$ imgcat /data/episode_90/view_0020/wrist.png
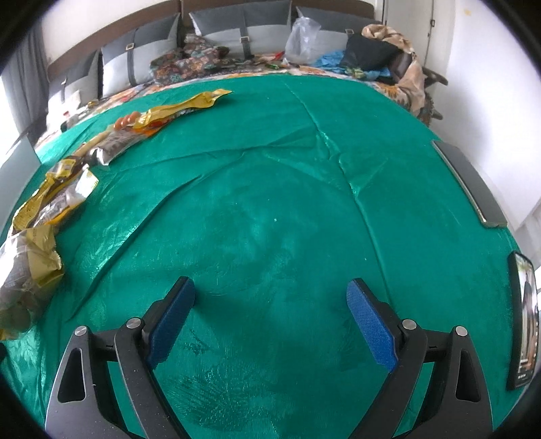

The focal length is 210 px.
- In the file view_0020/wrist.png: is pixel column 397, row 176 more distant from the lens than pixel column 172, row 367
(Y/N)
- Y
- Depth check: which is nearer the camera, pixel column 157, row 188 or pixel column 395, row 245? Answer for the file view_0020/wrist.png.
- pixel column 395, row 245
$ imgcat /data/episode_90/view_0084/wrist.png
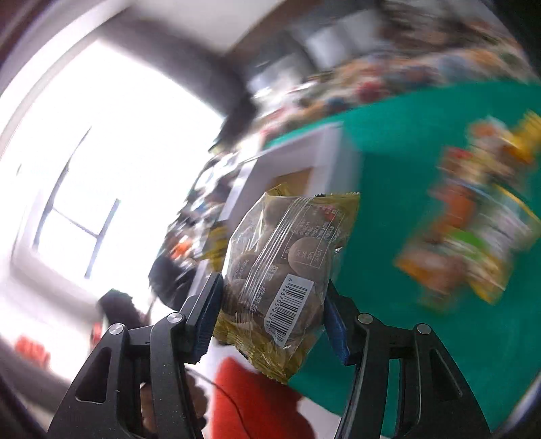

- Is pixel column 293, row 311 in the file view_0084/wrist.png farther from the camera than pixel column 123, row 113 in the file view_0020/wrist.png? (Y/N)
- N
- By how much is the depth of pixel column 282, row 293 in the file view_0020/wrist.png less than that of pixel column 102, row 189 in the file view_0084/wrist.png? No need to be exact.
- 169 centimetres
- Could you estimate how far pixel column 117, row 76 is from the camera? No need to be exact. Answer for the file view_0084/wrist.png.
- around 117 centimetres
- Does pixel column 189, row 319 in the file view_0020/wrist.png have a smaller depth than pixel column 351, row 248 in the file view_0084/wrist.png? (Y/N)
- Y
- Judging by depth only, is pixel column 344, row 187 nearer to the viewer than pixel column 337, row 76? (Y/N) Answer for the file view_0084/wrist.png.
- Y
